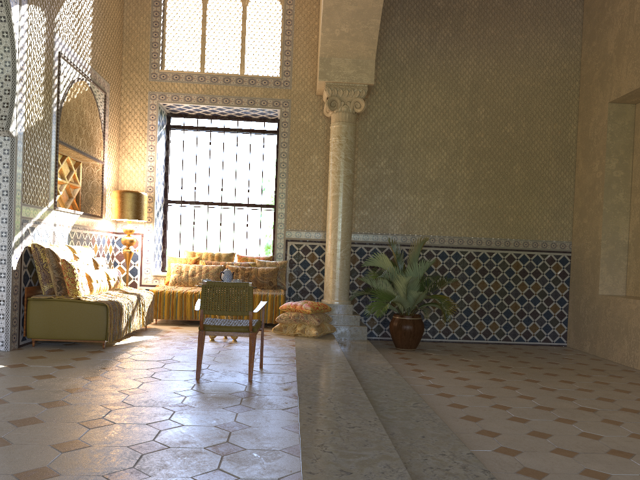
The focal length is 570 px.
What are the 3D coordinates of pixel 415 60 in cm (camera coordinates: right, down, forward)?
(227, -425, 1383)

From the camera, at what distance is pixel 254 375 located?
7.31 meters

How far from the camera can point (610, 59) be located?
12.7 meters

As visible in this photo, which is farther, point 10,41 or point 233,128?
point 233,128

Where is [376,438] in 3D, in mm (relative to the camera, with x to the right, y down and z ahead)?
(494, 1728, 4916)

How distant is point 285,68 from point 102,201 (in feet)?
16.9

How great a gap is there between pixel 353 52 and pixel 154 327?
281 inches

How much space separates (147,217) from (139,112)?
2.59m

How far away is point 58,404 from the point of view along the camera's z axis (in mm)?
5582

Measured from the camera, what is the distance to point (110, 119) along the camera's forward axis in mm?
12762

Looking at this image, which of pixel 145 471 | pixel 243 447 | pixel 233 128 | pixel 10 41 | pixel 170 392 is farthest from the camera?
pixel 233 128

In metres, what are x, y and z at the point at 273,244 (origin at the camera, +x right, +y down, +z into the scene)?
(-1.17, 0.12, 14.48)

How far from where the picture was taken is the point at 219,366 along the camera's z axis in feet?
25.6

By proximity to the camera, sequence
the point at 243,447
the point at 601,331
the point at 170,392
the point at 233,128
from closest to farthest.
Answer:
1. the point at 243,447
2. the point at 170,392
3. the point at 601,331
4. the point at 233,128

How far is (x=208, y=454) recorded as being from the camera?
4347 mm

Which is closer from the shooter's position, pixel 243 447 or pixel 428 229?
pixel 243 447

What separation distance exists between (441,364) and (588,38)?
8.68 m

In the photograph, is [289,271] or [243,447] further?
[289,271]

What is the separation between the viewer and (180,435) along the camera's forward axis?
188 inches

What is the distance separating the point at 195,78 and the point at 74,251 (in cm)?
534

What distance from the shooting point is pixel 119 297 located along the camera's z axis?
966 cm

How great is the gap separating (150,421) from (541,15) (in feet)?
43.3

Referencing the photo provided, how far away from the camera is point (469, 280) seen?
13746 mm
